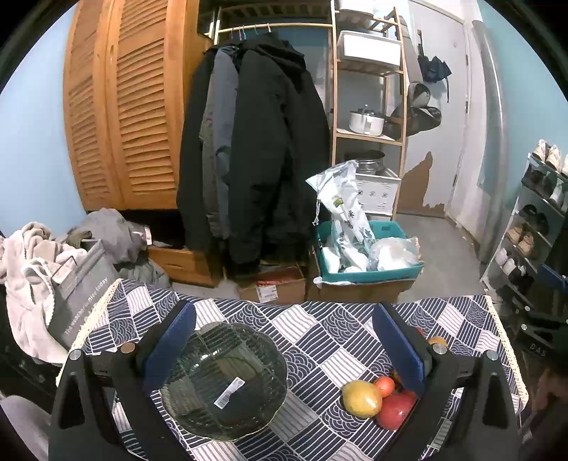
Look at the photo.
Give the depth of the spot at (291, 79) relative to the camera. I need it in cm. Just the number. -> 60.3
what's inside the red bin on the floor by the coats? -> The bin is teal; it holds plastic bags
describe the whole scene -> A cluttered room is seen past two dark gripper jaws, with a patterned cloth in front holding a dark round basket and some fruit. Behind it are hanging coats, a wooden louvred cabinet and a shelving rack with pots and bins. Shoes sit on a rack at the right, and light fabric is piled at the left.
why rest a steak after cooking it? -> So it keeps more of its juices when cut
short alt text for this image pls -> Two dark gripper jaws above a patterned cloth in a cluttered room
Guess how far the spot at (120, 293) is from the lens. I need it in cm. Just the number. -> 48.2
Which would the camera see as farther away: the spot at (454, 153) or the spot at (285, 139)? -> spot at (454, 153)
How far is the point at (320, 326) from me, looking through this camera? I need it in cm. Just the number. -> 43.2
